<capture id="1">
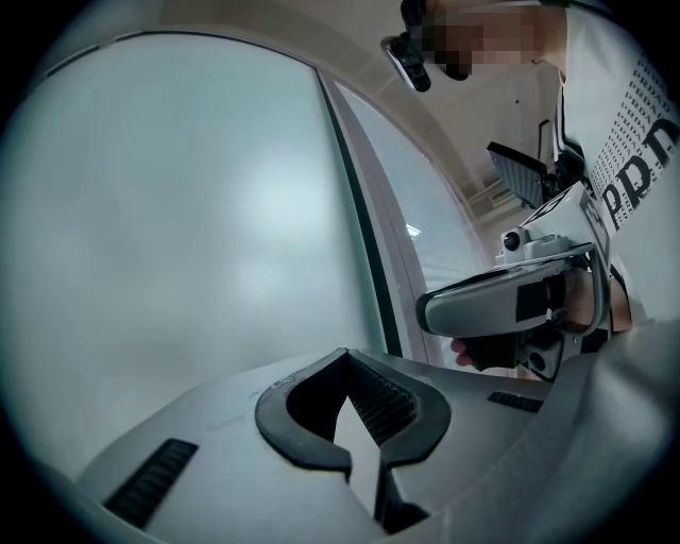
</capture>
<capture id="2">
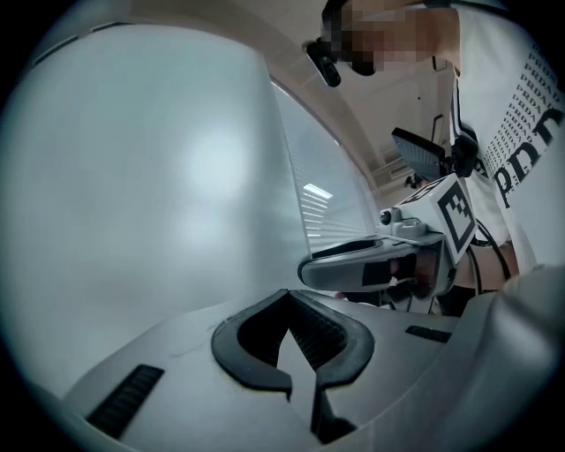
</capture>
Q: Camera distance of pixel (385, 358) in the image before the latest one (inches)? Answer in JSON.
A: {"answer_in": 3.4}
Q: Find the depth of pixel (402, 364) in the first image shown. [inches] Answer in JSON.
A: {"answer_in": 2.9}
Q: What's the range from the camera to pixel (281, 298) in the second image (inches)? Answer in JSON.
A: {"answer_in": 3.5}
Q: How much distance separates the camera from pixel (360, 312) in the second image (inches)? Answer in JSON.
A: {"answer_in": 2.2}
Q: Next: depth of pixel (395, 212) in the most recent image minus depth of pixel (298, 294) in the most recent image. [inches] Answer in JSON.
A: {"answer_in": 1.5}
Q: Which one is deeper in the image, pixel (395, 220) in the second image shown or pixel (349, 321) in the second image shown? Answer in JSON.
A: {"answer": "pixel (395, 220) in the second image shown"}
